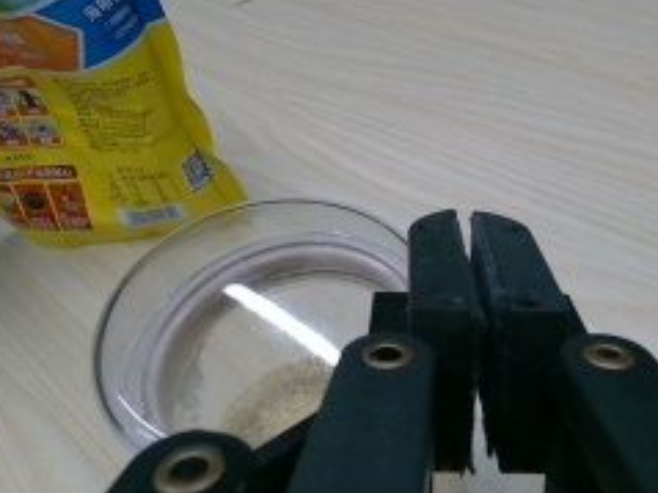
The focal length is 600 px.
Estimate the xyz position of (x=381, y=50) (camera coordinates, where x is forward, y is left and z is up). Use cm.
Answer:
(43.0, -3.9, 14.3)

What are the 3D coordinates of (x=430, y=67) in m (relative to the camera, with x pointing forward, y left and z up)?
(0.402, -0.071, 0.124)

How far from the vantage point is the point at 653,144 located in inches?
12.08

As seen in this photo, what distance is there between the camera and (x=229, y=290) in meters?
0.171

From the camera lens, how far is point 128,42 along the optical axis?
24.8 centimetres

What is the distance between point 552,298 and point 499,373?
12 millimetres

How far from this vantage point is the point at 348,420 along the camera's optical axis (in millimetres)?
62

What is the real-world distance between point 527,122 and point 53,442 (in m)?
0.284

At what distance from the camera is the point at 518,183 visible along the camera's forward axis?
0.305 meters

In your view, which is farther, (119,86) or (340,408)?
(119,86)

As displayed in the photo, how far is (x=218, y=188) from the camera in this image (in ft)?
1.018

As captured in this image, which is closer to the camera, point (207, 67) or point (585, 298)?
point (585, 298)

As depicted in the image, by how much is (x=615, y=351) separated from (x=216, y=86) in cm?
40.0

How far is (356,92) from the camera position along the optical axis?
397 millimetres

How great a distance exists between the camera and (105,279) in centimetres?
31.4

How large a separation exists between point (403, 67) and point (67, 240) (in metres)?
0.235

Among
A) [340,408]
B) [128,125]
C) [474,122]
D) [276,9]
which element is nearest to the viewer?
[340,408]

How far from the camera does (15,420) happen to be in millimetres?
265

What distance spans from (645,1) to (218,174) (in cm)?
34.9

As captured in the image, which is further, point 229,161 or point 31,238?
point 229,161

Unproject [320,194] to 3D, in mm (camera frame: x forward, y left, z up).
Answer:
(327, 3, 29)

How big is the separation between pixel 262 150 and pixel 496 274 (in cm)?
29.6

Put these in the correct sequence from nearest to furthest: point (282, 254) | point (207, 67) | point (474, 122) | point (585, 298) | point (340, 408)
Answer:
point (340, 408) < point (282, 254) < point (585, 298) < point (474, 122) < point (207, 67)
